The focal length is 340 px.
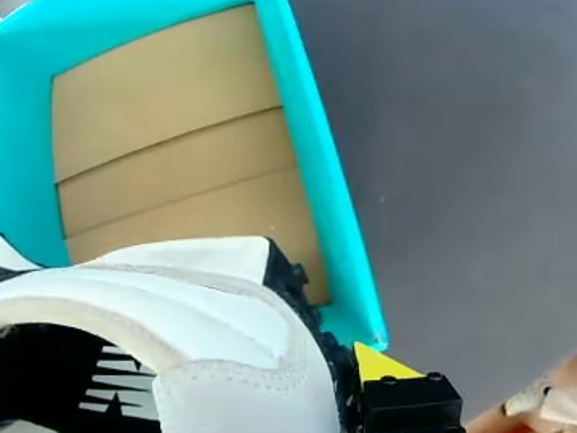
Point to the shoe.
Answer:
(119, 303)

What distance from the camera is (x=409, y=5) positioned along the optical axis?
36.3 cm

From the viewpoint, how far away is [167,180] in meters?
0.340

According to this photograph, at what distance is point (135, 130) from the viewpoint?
1.113 ft

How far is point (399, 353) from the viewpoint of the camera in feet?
1.146

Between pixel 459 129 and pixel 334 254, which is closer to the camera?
pixel 334 254

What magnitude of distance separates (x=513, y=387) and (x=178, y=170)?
0.514 metres

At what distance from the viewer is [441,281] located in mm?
354

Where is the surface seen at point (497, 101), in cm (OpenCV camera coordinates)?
(26.9, -15.1, 36.3)

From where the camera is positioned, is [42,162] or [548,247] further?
[548,247]

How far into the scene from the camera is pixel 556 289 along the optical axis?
0.360 meters

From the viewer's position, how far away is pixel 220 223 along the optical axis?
0.341 meters

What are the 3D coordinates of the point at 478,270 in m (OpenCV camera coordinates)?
(0.225, 0.065, 0.356)

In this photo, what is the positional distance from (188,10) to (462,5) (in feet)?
1.207

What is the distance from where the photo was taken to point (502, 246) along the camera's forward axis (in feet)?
1.173

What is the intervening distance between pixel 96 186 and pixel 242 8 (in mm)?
265

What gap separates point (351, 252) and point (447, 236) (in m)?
0.202

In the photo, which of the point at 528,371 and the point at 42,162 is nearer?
the point at 42,162
